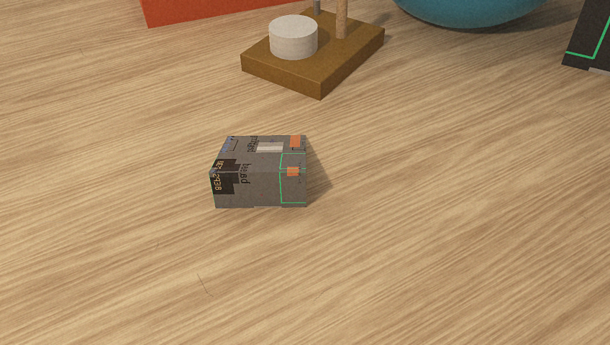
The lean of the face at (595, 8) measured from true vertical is 0°.
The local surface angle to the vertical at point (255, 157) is 67°.
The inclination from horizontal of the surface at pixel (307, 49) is 90°.
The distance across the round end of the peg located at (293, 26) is 3.0 cm.
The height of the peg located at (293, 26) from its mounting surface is 1.5 cm.
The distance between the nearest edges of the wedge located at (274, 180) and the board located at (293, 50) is 3.2 cm.
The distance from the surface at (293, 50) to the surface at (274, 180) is 11.0 cm.
